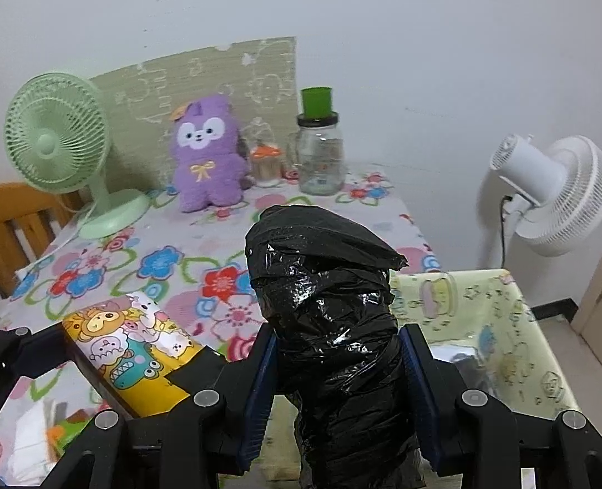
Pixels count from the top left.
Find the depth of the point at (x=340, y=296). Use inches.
4.1 inches.
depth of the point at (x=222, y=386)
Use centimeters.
8.6 centimeters.
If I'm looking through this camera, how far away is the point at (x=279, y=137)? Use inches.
27.4 inches.
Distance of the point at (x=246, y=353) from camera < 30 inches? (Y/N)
Y.
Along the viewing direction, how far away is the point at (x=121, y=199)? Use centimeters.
65.5 centimeters.
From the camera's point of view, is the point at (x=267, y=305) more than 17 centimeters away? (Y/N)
N.
